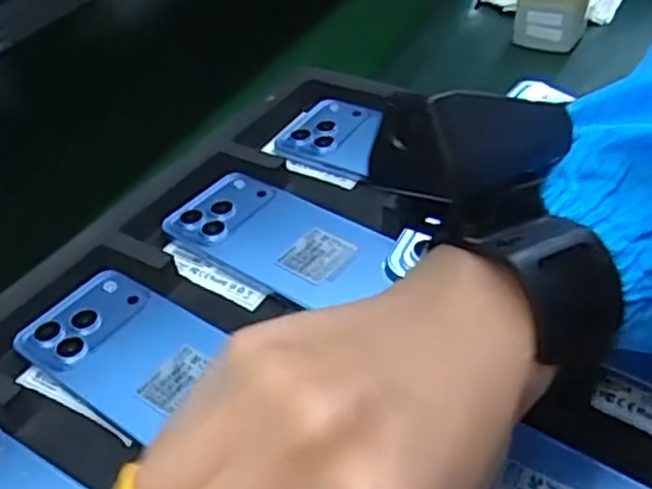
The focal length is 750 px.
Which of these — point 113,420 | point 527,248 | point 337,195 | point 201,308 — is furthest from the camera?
point 337,195

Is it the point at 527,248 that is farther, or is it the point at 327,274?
the point at 327,274

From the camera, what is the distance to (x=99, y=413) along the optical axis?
37.7 centimetres

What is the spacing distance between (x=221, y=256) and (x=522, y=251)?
268 mm

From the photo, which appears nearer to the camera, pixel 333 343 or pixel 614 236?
pixel 333 343

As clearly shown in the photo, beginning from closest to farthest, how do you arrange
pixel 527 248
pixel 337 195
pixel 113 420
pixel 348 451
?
pixel 348 451
pixel 527 248
pixel 113 420
pixel 337 195

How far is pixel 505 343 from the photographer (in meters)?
0.21

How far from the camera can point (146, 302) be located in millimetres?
426

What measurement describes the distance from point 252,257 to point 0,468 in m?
0.18

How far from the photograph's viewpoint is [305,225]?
47.3 cm

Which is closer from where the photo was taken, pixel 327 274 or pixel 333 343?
pixel 333 343

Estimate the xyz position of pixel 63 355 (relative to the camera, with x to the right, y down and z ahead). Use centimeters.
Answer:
(-14.3, 6.0, 39.9)

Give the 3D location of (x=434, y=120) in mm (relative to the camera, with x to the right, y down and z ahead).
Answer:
(30, -35, 211)

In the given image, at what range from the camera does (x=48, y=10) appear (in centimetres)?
90.9

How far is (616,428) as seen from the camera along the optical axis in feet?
1.05

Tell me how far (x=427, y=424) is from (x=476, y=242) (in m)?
0.07

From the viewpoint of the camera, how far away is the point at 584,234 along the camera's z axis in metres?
0.23

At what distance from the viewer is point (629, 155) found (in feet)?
0.80

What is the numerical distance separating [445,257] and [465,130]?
0.130ft

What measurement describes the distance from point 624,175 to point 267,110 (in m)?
0.37

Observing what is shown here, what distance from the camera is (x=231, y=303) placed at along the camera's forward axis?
0.44 metres

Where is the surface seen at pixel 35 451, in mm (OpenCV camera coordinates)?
(-143, 102, 361)

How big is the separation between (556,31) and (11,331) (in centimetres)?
48.9
